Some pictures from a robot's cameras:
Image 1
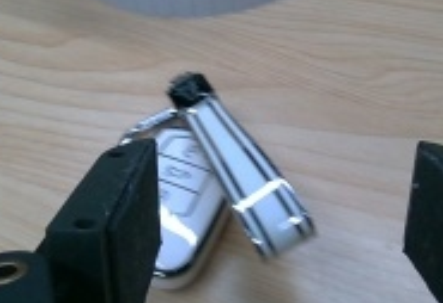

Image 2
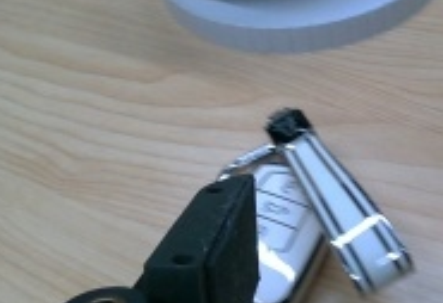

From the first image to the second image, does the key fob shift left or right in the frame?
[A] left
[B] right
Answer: [B] right
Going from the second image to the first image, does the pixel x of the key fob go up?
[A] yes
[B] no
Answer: [B] no
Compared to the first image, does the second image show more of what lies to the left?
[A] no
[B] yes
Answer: [B] yes
